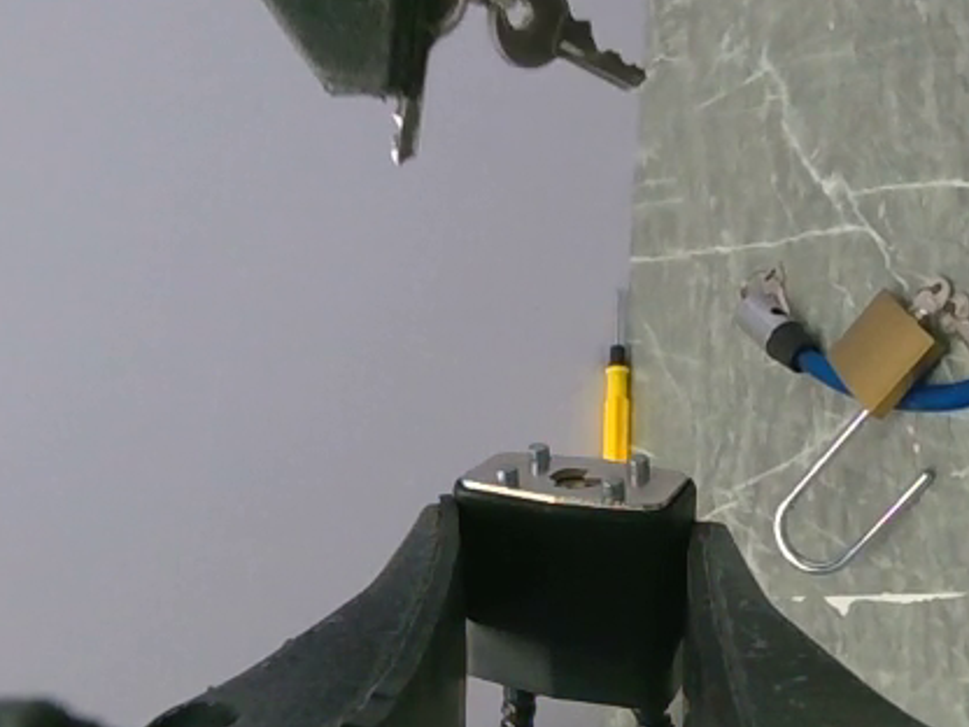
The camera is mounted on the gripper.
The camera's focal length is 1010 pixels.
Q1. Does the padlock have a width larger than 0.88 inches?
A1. Yep

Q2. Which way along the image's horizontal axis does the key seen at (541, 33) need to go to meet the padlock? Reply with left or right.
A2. Right

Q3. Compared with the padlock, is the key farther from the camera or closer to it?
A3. Closer

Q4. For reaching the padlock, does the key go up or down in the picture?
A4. Down

